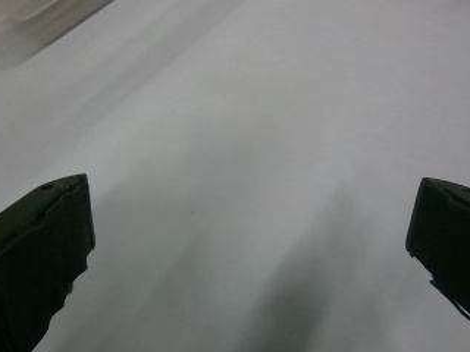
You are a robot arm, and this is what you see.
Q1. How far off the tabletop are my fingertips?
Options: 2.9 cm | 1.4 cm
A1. 2.9 cm

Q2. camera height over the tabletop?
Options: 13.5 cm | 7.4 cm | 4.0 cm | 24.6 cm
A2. 13.5 cm

